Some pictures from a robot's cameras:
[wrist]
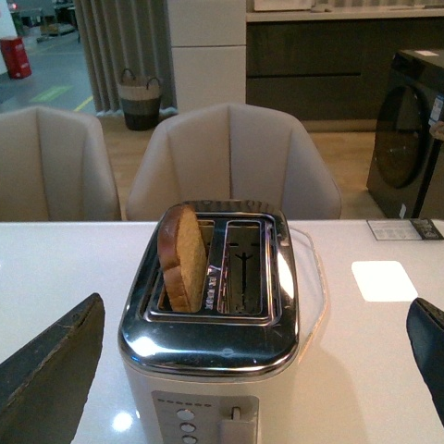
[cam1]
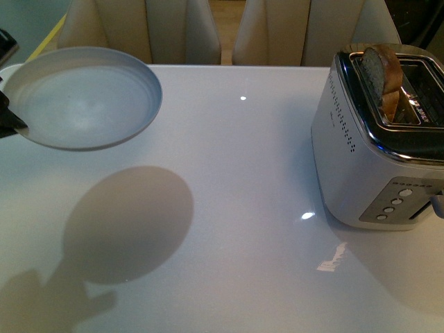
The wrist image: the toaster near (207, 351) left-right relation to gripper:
Left
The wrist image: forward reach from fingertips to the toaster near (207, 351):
5 inches
